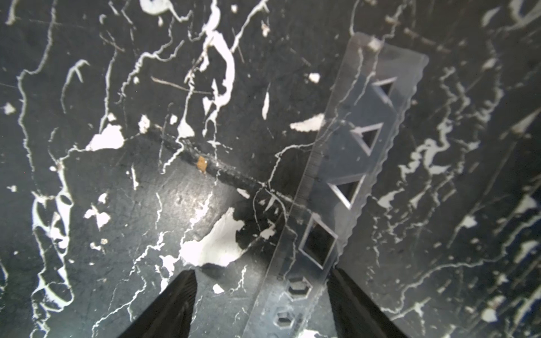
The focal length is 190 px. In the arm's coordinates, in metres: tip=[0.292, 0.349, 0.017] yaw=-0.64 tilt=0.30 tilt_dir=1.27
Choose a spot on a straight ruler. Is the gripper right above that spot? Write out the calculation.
Straight ruler: pixel (351, 140)
Going straight down, the gripper lands at: (265, 269)
Offset right in the image ~ 0.038 m
Offset up in the image ~ 0.064 m
Image right, in the arm's axes = (cos(yaw), sin(yaw)) = (cos(-0.64), sin(-0.64)) = (0.802, -0.597)
Image up, in the arm's axes = (-sin(yaw), cos(yaw)) = (0.597, 0.802)
Move = offset right * image right + offset up * image up = 0.038 * (0.802, -0.597) + 0.064 * (0.597, 0.802) = (0.069, 0.029) m
Goal = tip + move = (0.292, 0.349) + (0.069, 0.029) = (0.361, 0.378) m
Distance to move = sqrt(0.069**2 + 0.029**2) = 0.075 m
Lined up (within 0.02 m)? 0.075 >= 0.02, so no
